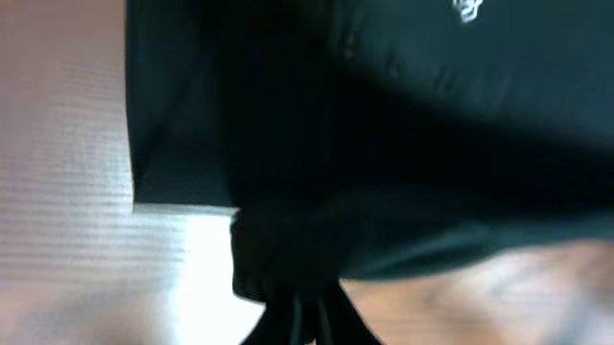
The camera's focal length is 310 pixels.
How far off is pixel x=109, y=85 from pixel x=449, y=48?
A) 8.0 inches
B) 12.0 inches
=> A) 8.0 inches
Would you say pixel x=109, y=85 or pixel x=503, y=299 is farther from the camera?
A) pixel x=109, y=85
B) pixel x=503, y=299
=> B) pixel x=503, y=299
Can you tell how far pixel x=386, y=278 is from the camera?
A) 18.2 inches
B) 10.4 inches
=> B) 10.4 inches
